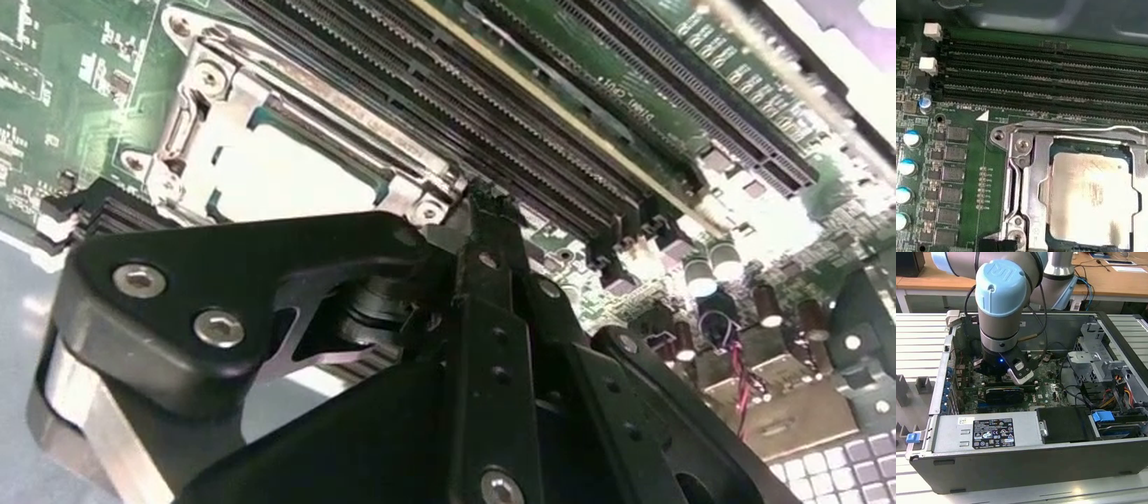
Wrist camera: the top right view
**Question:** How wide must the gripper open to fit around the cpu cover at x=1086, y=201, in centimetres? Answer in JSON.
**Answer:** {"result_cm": 4.6}

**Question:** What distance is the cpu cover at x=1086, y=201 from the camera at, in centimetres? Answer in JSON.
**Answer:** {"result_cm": 17.1}

